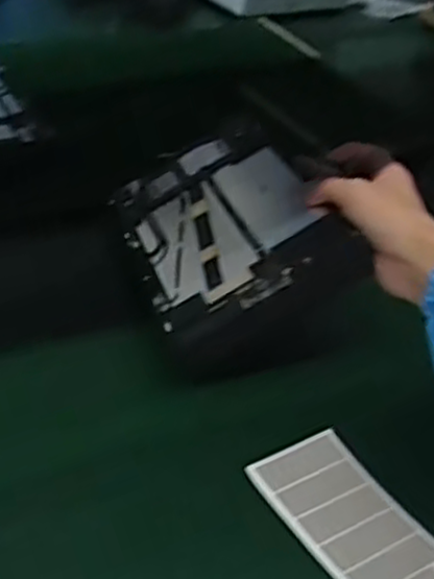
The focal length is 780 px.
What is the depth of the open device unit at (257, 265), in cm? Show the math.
Edges: (172, 361), (360, 235)
Actual span ≈ 18.2 cm
Span in the image = √((360 − 172)² + (361 − 235)²) = 226 px
Distance = focal length × actual span / span in the image = 780 × 18.2 / 226 = 62.8 cm
